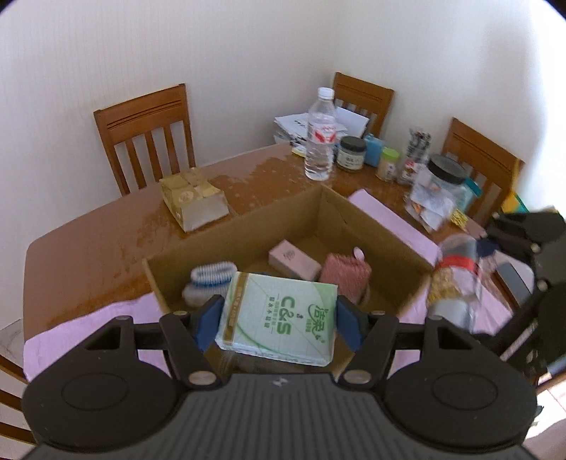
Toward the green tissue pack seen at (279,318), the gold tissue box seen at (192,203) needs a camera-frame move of 5.9 inches right, 4.0 inches down and 12.5 inches back.
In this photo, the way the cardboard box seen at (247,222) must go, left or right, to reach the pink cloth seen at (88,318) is left.
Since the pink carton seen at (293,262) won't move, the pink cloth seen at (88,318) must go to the right in the image to meet it.
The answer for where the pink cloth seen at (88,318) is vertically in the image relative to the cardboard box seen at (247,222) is down.
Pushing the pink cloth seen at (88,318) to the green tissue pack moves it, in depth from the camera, closer
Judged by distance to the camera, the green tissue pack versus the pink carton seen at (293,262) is closer.
